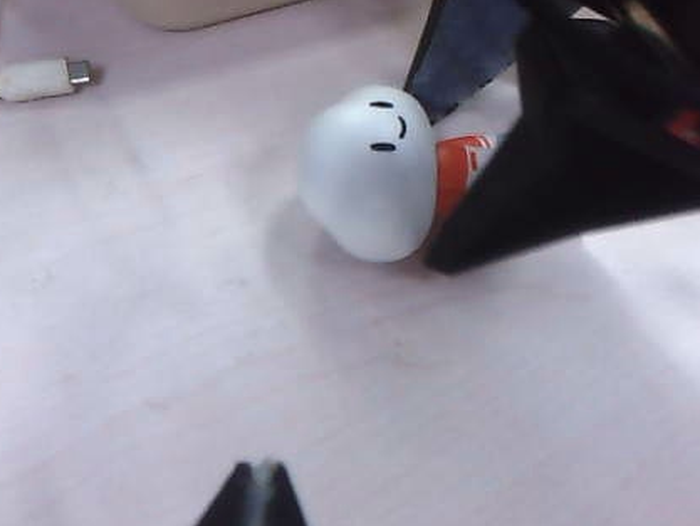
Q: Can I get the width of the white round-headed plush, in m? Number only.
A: 0.036
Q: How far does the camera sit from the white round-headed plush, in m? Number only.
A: 0.198
